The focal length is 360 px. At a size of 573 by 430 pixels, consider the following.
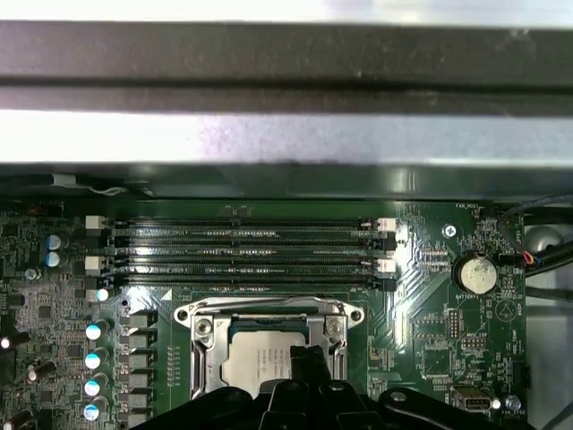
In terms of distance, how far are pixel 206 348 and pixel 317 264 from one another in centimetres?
7.4

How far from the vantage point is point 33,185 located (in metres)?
0.158

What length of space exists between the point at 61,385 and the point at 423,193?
21.8cm

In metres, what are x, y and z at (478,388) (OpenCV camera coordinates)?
(0.106, 0.094, 0.194)

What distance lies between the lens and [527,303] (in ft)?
0.700

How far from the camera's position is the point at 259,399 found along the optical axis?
10.6cm

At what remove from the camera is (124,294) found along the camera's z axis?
192 mm

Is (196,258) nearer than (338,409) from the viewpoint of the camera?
No

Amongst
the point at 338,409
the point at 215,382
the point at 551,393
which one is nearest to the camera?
the point at 338,409

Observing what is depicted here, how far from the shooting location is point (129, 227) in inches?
7.49

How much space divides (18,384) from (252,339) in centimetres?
12.9

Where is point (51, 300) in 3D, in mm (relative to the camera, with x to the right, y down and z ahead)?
(-128, 44, 191)

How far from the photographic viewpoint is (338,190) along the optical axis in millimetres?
177

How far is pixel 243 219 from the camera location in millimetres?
193

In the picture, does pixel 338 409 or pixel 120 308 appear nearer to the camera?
pixel 338 409

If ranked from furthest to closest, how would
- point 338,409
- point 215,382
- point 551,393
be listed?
point 551,393
point 215,382
point 338,409

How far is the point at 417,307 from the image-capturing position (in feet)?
0.640

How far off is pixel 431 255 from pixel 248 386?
4.80 inches

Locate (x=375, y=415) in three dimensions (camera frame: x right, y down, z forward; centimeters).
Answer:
(2.3, 5.0, 9.0)

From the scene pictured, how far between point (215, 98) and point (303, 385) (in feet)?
0.306

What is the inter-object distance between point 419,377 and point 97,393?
0.576ft

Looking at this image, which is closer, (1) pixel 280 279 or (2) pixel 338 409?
(2) pixel 338 409

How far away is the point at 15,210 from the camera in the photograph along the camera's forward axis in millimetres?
192
